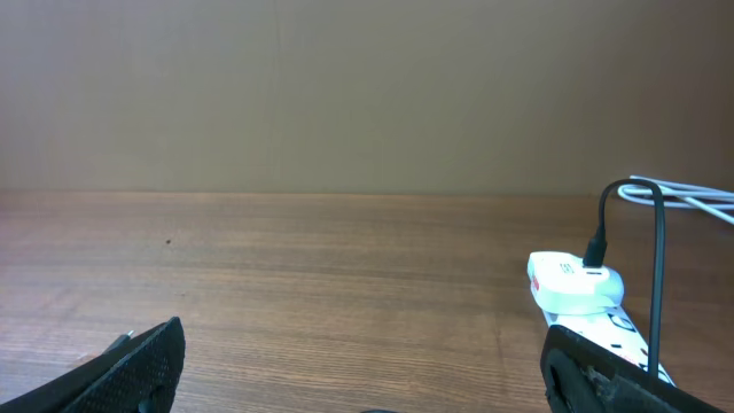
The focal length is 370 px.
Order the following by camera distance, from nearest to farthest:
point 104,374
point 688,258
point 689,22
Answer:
point 104,374, point 688,258, point 689,22

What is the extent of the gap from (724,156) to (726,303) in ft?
1.009

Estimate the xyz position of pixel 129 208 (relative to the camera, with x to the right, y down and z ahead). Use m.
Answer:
(-0.400, 0.005, 0.631)

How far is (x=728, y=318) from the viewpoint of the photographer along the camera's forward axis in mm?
346

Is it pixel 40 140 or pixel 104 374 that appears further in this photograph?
pixel 40 140

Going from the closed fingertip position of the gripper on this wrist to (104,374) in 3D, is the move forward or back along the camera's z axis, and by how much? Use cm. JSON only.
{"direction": "back", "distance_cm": 2.8}

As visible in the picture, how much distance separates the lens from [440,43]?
53.2cm

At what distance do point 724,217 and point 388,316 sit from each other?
0.487 metres

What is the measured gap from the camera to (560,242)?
0.475 m

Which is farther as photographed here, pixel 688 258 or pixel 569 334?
pixel 688 258

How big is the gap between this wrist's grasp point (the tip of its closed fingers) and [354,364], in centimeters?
24.6

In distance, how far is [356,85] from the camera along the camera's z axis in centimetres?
57.1

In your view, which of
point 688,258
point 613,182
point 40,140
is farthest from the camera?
point 40,140

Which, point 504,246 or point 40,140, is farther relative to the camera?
point 40,140

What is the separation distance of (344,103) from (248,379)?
16.42 inches

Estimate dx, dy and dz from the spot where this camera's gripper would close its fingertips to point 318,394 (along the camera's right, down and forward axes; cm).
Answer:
(-3.5, 11.5, 19.9)

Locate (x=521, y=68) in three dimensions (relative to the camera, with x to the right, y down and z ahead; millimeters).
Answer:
(229, -198, 534)

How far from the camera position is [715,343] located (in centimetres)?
32.1

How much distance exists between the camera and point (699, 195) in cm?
53.9

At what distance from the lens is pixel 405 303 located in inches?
15.19

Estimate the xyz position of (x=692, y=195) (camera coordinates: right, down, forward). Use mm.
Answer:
(483, -15, 540)

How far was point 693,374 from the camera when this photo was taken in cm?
29.4

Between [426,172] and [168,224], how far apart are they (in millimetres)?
417

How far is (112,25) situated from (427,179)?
55.4 centimetres

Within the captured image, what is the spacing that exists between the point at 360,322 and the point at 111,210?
514 millimetres

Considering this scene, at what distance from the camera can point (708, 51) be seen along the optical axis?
49.6cm

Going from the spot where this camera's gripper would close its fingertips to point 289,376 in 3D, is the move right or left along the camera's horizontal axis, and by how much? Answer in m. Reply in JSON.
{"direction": "left", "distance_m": 0.061}
